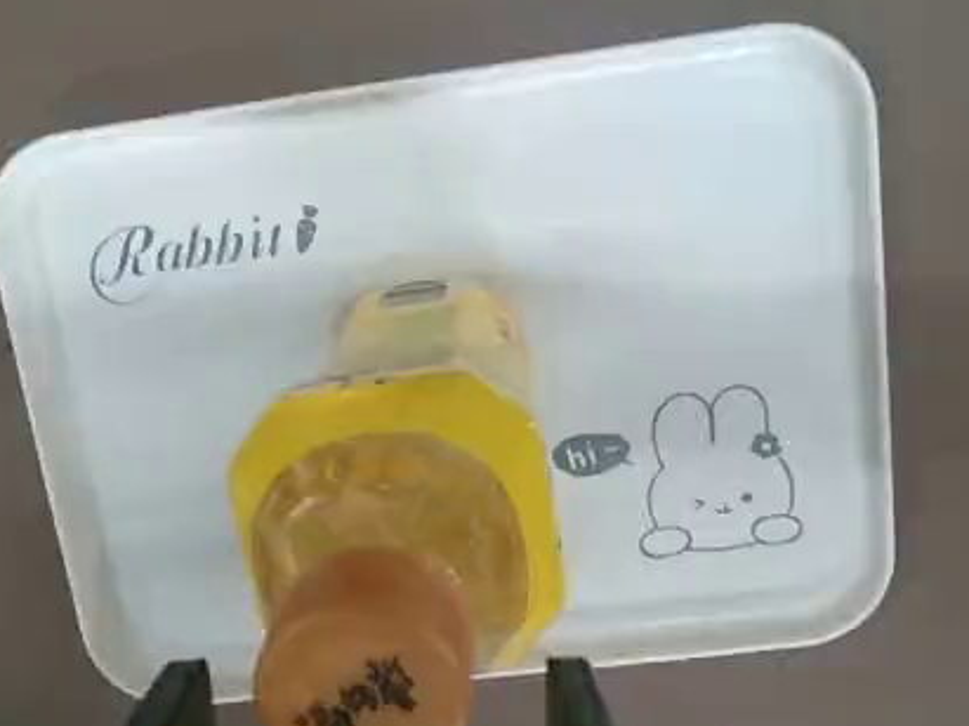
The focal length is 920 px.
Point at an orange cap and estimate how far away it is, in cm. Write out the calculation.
Pixel: (366, 661)
Edge pixels: (255, 672), (470, 672)
Size in the image = 470 − 255 = 215 px
Real size ≈ 2.8 cm
Depth = focal length × real size ÷ size in the image = 920 × 2.8 ÷ 215 = 12.0 cm
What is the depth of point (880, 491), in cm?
33.3
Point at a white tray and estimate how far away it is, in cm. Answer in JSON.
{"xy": [663, 199], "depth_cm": 31.4}
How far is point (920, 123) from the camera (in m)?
0.306
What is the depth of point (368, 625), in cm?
11.9
